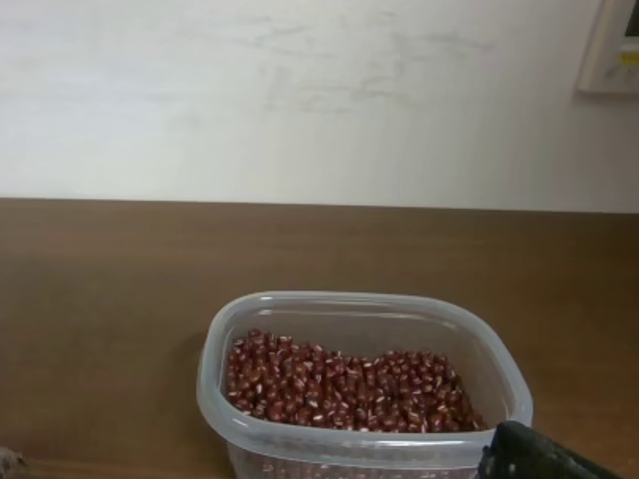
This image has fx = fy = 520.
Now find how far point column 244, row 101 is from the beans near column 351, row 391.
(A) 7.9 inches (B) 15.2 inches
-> B
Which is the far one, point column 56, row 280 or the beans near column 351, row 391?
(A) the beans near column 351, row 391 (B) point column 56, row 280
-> B
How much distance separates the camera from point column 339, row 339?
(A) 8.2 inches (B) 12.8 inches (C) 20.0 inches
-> B
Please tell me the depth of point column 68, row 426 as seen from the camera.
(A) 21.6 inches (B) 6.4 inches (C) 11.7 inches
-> C
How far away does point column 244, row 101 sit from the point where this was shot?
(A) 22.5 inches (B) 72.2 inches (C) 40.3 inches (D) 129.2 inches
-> A
